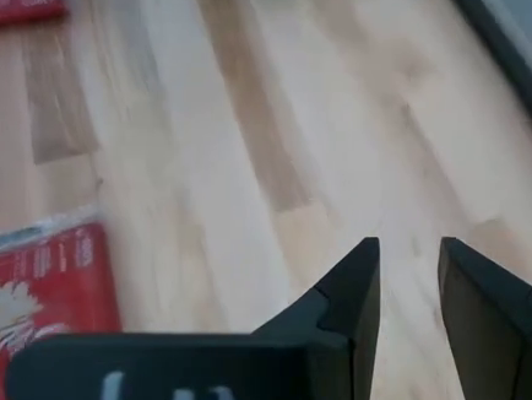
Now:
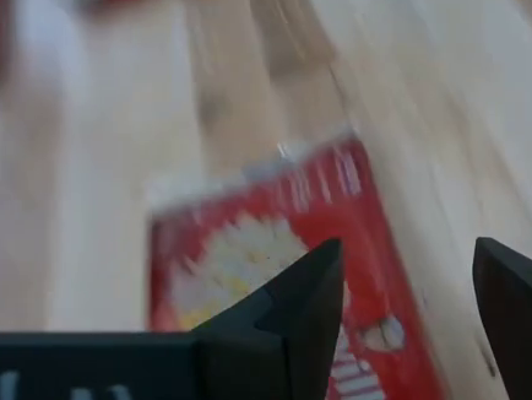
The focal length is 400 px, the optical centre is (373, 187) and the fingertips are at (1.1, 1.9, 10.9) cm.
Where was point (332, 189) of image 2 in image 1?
[69, 261]
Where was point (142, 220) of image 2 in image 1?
out of view
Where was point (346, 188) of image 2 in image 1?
[80, 261]
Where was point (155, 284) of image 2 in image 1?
out of view
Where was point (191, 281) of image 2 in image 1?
out of view
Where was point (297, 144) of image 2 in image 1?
[50, 216]
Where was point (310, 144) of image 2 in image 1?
[62, 218]
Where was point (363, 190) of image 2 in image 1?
[95, 264]
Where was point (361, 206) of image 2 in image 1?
[91, 277]
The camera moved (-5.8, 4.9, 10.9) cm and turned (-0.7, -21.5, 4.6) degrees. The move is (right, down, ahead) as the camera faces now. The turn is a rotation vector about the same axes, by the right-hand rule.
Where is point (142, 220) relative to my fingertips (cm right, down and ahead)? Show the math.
In image 1: out of view, so can't triangulate
Depth by eye ~ 19.4 cm
Right of the camera = (x - centre x) * depth / focal length = (142 - 373) * 19.4 / 400 = -11.2 cm
Down from the camera = (y - centre y) * depth / focal length = (220 - 187) * 19.4 / 400 = 1.6 cm
Offset = (right, down, depth) - fingertips = (-11.2, 1.6, 19.4) - (1.1, 1.9, 10.9) = (-12.3, -0.3, 8.5) cm
Between the fingers? no
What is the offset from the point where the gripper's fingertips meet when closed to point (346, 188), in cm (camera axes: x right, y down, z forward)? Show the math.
In image 1: (80, 261)
Lens distortion: small
Corrected for the turn = (80, 261) rotated by (0.7, 21.5, -4.6) degrees = (273, 258)
Shift in x = 273 - 346 = -73 px
Pixels from centre = 273 - 373 = -100 px
Depth = (focal length * move right - pixels from centre * move ahead) / shift = (400 * (-5.8) - (-100) * 10.9) / (-73) = (-2320 - (-1090)) / (-73) = -1230 / (-73) = 16.8 cm
Right of the camera = (x - centre x) * depth / focal length = (346 - 373) * 16.8 / 400 = -1.1 cm
Down from the camera = (y - centre y) * depth / focal length = (188 - 187) * 16.8 / 400 = 0.0 cm
Offset = (right, down, depth) - fingertips = (-1.1, 0.0, 16.8) - (1.1, 1.9, 10.9) = (-2.2, -1.9, 5.9) cm
Between the fingers? no
